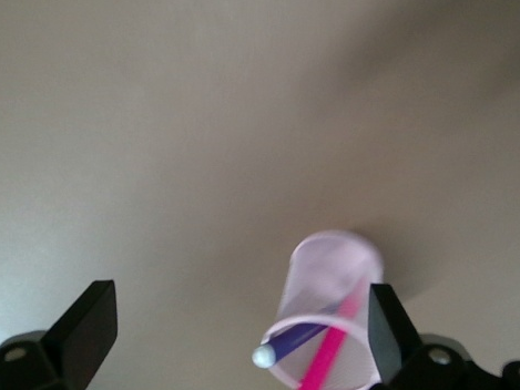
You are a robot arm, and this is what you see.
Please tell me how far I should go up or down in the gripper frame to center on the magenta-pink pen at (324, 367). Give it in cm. Move the gripper 14 cm down.
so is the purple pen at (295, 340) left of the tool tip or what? No.
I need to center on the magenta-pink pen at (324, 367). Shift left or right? It's right for the magenta-pink pen at (324, 367).
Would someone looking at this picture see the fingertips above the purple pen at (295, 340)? Yes.
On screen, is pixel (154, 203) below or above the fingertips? In the image, pixel (154, 203) is above the fingertips.
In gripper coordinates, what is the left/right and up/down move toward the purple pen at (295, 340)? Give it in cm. Go 3 cm right and 11 cm down.
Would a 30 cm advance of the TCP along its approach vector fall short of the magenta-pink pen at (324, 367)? No.
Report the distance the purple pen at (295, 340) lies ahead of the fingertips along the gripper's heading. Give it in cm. 15 cm ahead.
